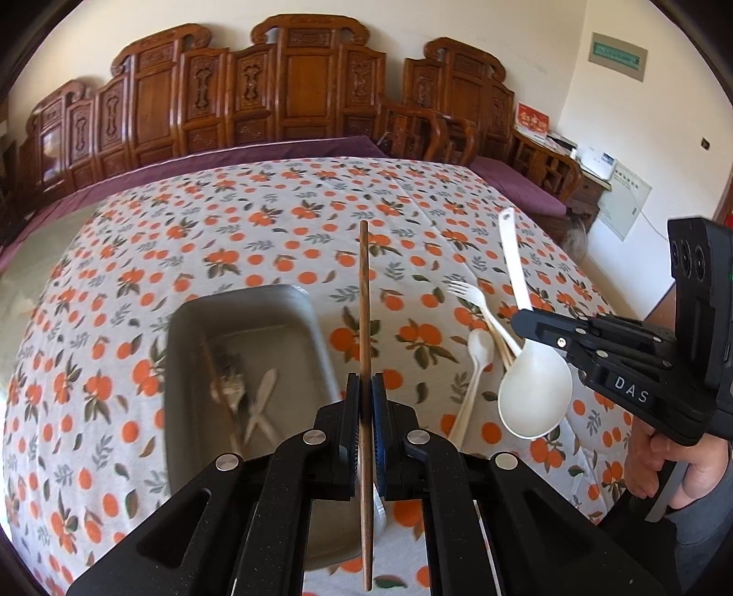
please estimate depth for the wooden chopstick at pixel (x=365, y=293)
Answer in a sentence.

That's 16.0 cm.

Say the depth of the tablecloth at pixel (x=255, y=215). Answer in a sentence.

That's 39.1 cm.

From the camera's point of view, how much farther is point (x=341, y=334) than the large white spoon at pixel (x=533, y=394)? Tell me briefly.

About 11.4 cm further away.

which is nearer, point (x=461, y=370) or point (x=544, y=175)
Tell me briefly.

point (x=461, y=370)

I'd like to know the distance between the wooden chopstick at pixel (x=365, y=293) and point (x=461, y=370). Answer in a sentence.

They're about 15.1 cm apart.

